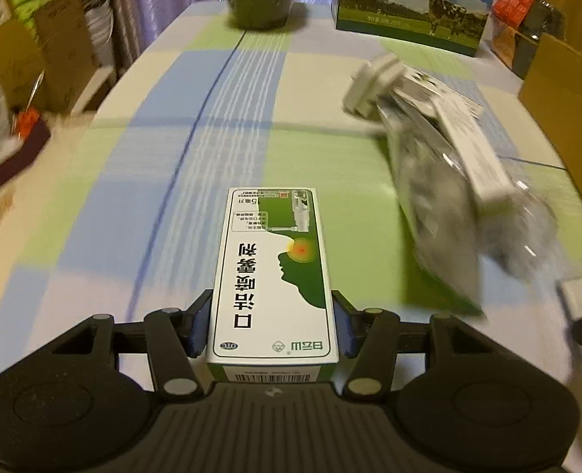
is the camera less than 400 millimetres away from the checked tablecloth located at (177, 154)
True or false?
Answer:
true
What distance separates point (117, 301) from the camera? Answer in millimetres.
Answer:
175 millimetres
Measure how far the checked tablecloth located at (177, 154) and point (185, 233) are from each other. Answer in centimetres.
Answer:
8.5 centimetres
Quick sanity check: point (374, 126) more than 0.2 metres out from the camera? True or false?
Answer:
true
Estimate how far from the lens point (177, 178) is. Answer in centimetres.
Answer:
23.7 centimetres
